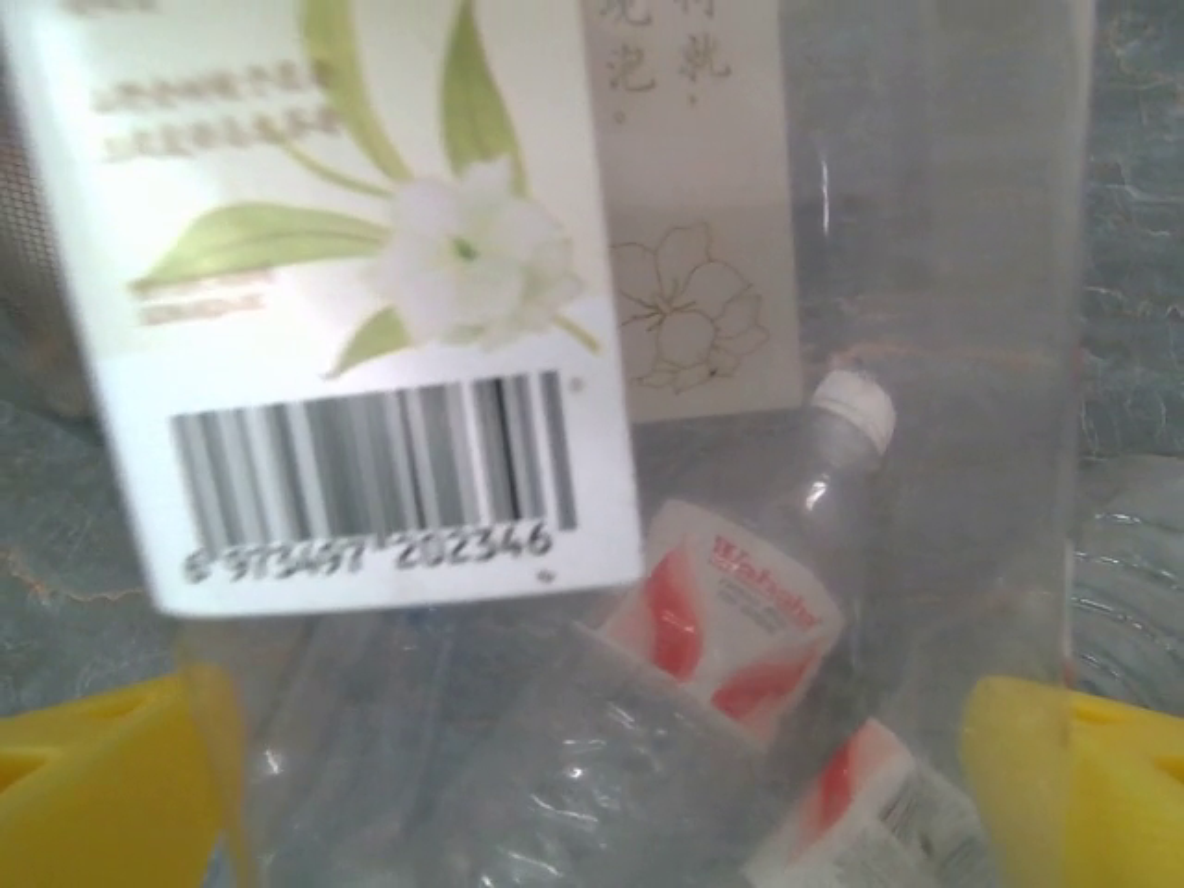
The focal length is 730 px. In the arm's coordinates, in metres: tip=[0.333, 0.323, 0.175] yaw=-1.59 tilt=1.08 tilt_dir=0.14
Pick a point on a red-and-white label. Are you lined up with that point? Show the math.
Red-and-white label: at (726, 615)
Where the gripper would land if it went straight down: (734, 822)
Offset right in the picture ~ 0.006 m
Offset up in the picture ~ 0.046 m
Picture right, in the arm's axes = (cos(yaw), sin(yaw)) = (cos(-1.59), sin(-1.59)) = (-0.019, -1.000)
Picture up, in the arm's axes = (-sin(yaw), cos(yaw)) = (1.000, -0.019)
Move = offset right * picture right + offset up * picture up = 0.006 * (-0.019, -1.000) + 0.046 * (1.000, -0.019) = (0.046, -0.007) m
New position = tip + move = (0.333, 0.323) + (0.046, -0.007) = (0.379, 0.316) m
Distance to move = sqrt(0.046**2 + (-0.007)**2) = 0.047 m
Lined up (within 0.02 m)? 0.047 >= 0.02, so no
